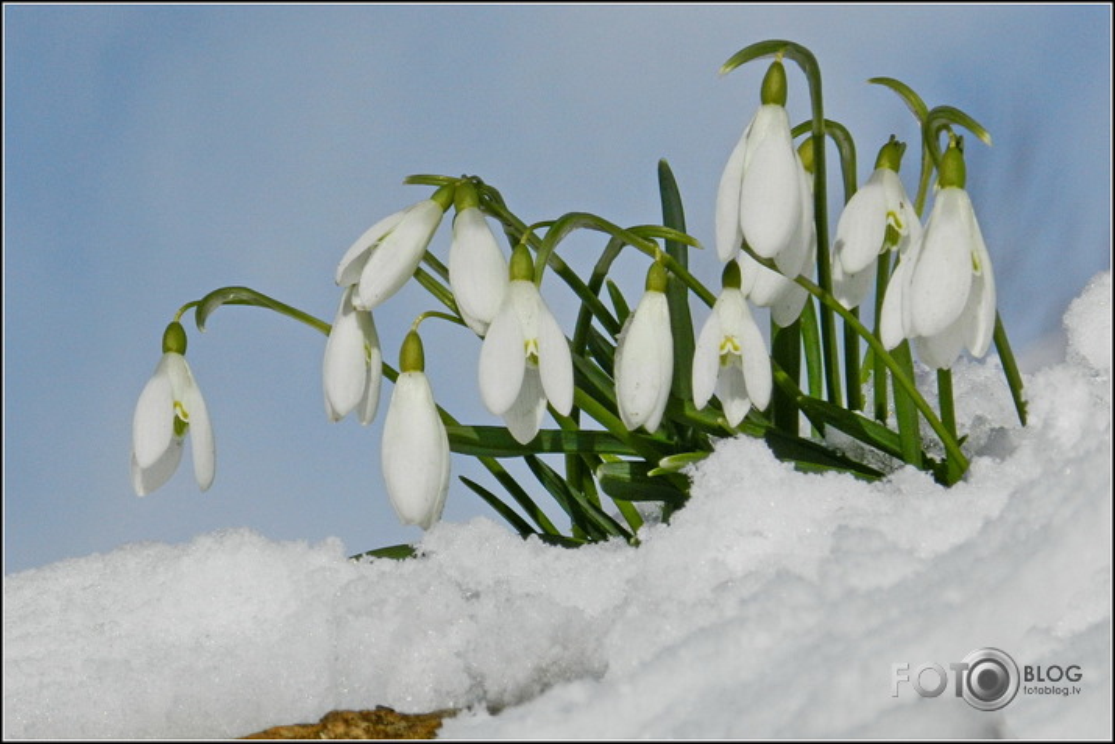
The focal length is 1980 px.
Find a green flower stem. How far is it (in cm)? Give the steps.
Pixel: (1009, 368)
Edges: (995, 314), (1025, 425)
Span in pixels = sqrt((1025 - 995)**2 + (425 - 314)**2) = 115 px
Real span ~ 1.7 cm
Depth = focal length * real span / span in pixels = 1980 * 1.7 / 115 = 29.3 cm
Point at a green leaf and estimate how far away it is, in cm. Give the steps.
Pixel: (534, 446)
Edges: (449, 440), (633, 451)
Span in pixels = sqrt((633 - 449)**2 + (451 - 440)**2) = 184 px
Real span ~ 2.8 cm
Depth = focal length * real span / span in pixels = 1980 * 2.8 / 184 = 30.1 cm
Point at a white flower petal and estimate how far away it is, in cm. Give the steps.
Pixel: (415, 453)
Edges: (410, 372), (420, 526)
Span in pixels = sqrt((420 - 410)**2 + (526 - 372)**2) = 154 px
Real span ~ 2.1 cm
Depth = focal length * real span / span in pixels = 1980 * 2.1 / 154 = 27.0 cm
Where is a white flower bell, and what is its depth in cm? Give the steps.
Pixel: (944, 279)
Edges: (933, 365), (956, 142)
Span in pixels = sqrt((956 - 933)**2 + (365 - 142)**2) = 224 px
Real span ~ 3.0 cm
Depth = focal length * real span / span in pixels = 1980 * 3.0 / 224 = 26.5 cm
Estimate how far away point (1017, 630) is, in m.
0.21
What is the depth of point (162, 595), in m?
0.29
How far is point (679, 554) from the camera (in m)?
0.25
